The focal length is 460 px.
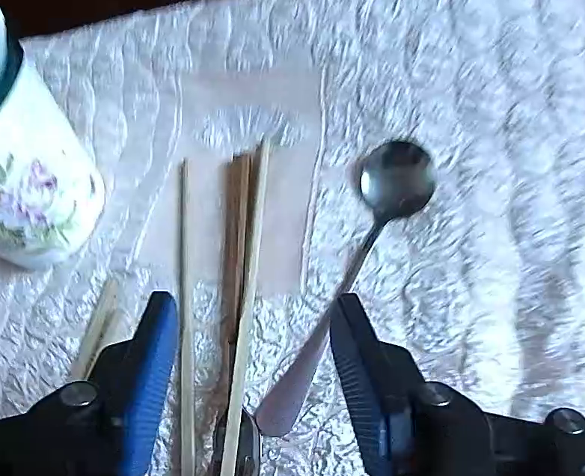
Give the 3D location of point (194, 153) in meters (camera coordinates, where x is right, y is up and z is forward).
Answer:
(-0.062, 0.053, 0.283)

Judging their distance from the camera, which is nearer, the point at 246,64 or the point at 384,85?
the point at 384,85

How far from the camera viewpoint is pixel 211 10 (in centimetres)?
27.8

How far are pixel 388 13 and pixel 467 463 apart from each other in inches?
9.68

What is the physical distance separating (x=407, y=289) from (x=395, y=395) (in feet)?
0.44

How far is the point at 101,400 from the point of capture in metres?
0.08

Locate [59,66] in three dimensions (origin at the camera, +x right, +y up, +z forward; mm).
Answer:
(-182, 133, 312)

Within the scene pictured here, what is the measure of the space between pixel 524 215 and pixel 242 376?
159 millimetres

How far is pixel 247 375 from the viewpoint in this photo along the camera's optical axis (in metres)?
0.21

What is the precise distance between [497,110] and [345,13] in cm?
10.6

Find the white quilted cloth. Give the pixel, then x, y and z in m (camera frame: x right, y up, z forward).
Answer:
[577,183], at (0.151, 0.024, 0.210)

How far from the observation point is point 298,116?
10.52 inches

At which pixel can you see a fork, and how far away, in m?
(243, 474), 0.188 m

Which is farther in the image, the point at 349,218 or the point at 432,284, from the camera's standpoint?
the point at 349,218

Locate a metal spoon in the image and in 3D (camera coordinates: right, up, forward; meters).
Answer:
(395, 176), at (0.054, 0.031, 0.235)

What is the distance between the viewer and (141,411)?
82mm

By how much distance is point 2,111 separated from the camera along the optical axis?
18.6 centimetres

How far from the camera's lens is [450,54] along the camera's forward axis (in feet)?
0.77

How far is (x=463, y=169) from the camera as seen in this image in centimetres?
23.2

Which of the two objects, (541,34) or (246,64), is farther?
(246,64)
